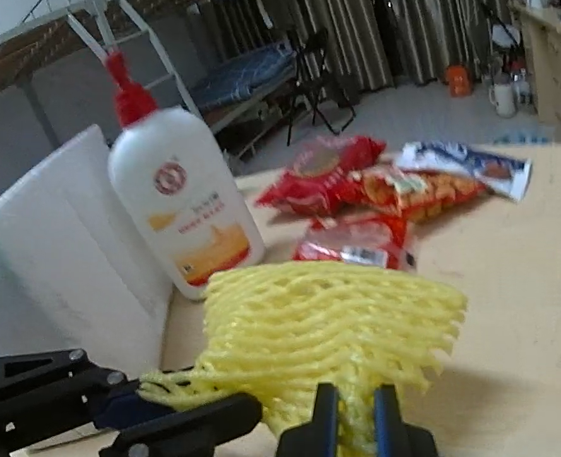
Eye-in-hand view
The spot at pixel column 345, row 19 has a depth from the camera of 3155 millimeters.
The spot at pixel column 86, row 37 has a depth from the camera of 1525 millimeters.
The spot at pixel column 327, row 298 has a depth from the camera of 130 millimeters.
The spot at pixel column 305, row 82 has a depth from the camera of 2927 millimeters.
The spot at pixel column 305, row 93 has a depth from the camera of 2882 millimeters.
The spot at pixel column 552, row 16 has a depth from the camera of 1232 millimeters.
